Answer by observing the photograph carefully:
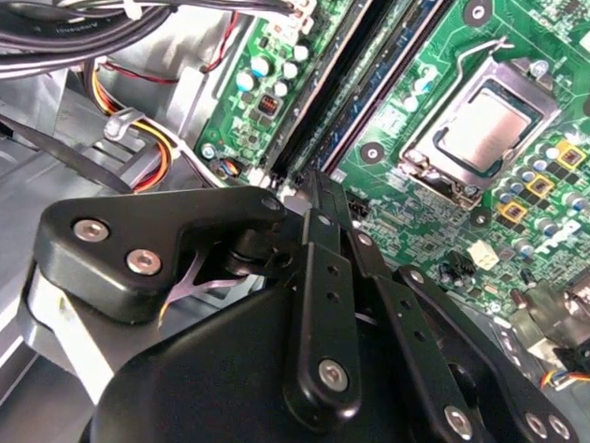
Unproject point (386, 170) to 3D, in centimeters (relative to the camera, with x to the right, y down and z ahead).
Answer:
(4.9, -2.7, 19.6)

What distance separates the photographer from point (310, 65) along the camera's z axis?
16.1 cm

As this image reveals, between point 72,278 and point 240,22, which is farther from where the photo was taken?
point 240,22

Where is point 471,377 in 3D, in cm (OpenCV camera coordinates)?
(4.6, 4.0, 9.6)

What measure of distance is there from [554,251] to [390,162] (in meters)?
0.117

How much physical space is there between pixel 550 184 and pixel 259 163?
15.0cm

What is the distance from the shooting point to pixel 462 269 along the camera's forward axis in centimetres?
22.0

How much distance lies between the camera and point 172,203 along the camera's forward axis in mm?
96

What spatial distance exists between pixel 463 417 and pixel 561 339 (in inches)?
7.53

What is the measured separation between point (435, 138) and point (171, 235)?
0.468ft

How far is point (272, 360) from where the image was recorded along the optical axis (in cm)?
7.1

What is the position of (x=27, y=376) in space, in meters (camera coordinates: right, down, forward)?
(-0.122, 0.070, 0.167)

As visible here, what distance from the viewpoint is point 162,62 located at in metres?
0.188

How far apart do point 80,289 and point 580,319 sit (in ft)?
0.823

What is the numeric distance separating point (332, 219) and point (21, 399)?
0.157m

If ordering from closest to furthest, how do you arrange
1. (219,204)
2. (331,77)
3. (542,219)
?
1. (219,204)
2. (331,77)
3. (542,219)

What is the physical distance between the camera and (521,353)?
9.19 inches

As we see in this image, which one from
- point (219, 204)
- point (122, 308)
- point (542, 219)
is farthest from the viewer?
point (542, 219)

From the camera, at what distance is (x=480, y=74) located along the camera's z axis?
0.538 ft

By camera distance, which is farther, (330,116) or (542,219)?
(542,219)

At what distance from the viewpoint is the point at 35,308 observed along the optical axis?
0.082 meters

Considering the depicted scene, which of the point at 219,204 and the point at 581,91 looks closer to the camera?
the point at 219,204

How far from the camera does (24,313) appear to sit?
0.280 feet
